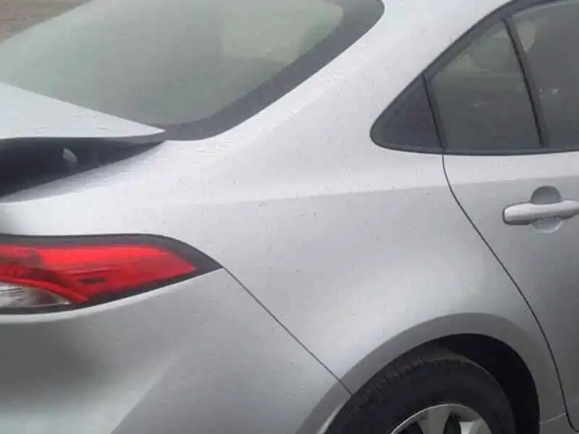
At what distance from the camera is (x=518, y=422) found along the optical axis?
8.57ft

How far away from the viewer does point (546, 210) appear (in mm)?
2449

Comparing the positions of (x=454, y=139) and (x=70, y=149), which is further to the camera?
(x=454, y=139)

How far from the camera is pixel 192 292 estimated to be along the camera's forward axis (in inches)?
77.2

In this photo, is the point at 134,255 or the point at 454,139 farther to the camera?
the point at 454,139

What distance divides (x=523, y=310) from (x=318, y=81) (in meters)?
0.71

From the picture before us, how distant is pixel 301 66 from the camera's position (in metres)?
2.35

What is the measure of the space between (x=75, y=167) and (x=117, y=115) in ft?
1.10

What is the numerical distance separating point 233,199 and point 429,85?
2.04ft

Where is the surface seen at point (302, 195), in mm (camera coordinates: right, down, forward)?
(27, -42, 2125)

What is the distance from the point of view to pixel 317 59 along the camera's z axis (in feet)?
7.75

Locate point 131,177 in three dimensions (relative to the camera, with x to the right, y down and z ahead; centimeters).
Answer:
(-30, -7, 202)

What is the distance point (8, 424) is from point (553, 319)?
127cm

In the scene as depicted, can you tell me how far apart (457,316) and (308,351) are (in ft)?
1.27

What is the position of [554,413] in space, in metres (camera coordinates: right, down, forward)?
(0.67, 0.50, 2.59)

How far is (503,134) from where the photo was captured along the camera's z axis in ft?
8.23

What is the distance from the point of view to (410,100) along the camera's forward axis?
2373 mm

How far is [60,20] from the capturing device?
323 cm

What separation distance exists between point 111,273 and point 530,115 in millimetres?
1182

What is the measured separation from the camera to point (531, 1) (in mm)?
2695
